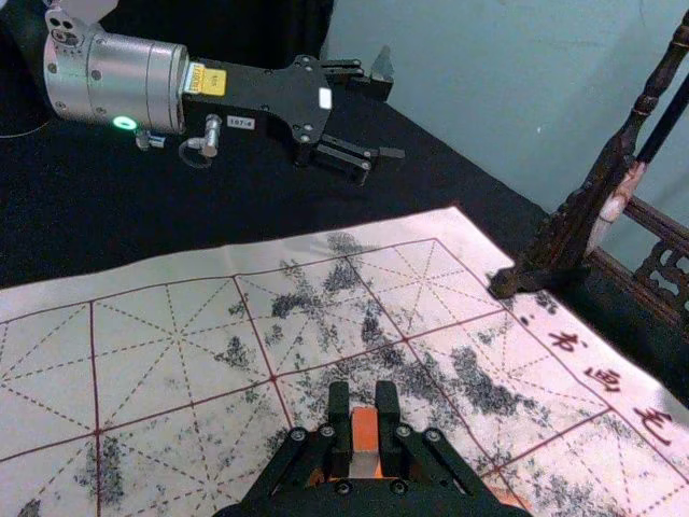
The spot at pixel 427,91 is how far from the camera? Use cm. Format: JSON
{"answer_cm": 61.3}
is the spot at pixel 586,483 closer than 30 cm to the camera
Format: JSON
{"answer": true}
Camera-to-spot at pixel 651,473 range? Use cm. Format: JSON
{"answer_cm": 24.1}
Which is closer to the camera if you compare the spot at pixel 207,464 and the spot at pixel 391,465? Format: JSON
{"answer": "spot at pixel 391,465"}
